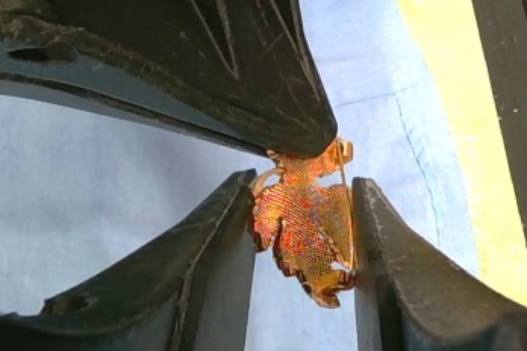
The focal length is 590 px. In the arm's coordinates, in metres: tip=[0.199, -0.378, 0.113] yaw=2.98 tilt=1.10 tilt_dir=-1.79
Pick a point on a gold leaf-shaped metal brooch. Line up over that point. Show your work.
Gold leaf-shaped metal brooch: at (305, 230)
Going straight down, the gripper lands at: (304, 188)
Offset right in the image ≈ -0.001 m
Offset up in the image ≈ -0.010 m
Image right, in the arm's axes = (cos(yaw), sin(yaw)) = (cos(2.98), sin(2.98)) = (-0.987, 0.161)
Image up, in the arm's axes = (-sin(yaw), cos(yaw)) = (-0.161, -0.987)
Move = offset right · image right + offset up · image up = -0.001 · (-0.987, 0.161) + (-0.010) · (-0.161, -0.987) = (0.003, 0.010) m
Target = tip + move = (0.199, -0.378) + (0.003, 0.010) = (0.202, -0.368) m
Length of the move = √(0.003² + 0.010²) = 0.010 m
Already lined up (within 0.02 m)? 0.010 < 0.02, so yes
